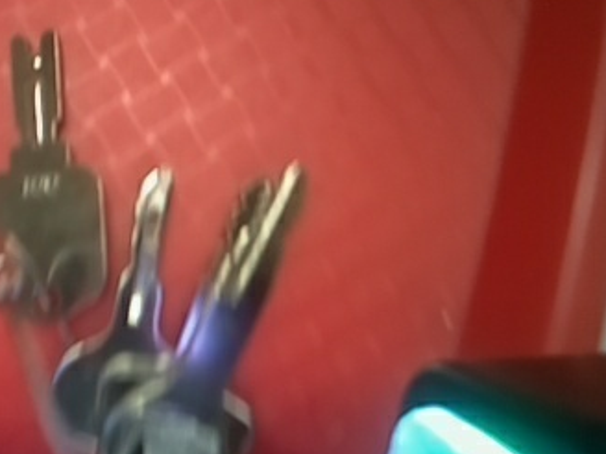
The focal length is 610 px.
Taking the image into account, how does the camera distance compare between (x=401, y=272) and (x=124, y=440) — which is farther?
(x=401, y=272)

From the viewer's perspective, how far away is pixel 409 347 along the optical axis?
0.127 metres

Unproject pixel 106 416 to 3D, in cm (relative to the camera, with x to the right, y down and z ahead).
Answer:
(-3.5, 3.5, 10.7)

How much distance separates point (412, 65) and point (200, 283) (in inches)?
2.43

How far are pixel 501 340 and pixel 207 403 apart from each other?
58 mm

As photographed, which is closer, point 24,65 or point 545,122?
point 24,65

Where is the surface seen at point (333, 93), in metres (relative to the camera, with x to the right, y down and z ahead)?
(0.006, -0.027, 0.126)

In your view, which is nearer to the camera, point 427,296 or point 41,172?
point 41,172

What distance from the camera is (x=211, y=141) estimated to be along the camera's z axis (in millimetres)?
119

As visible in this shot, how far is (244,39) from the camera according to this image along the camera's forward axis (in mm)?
121

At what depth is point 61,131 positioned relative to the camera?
0.110 meters

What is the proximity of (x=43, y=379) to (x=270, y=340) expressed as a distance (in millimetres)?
44

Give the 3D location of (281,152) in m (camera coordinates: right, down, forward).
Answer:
(-0.004, -0.015, 0.122)

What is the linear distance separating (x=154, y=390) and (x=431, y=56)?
8.7 cm

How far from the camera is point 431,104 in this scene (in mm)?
131

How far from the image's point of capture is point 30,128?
0.356 feet

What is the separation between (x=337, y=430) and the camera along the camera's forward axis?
0.122 m

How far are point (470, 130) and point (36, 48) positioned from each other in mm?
88

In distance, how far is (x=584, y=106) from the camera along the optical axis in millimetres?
128

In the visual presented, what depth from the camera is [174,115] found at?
0.117m
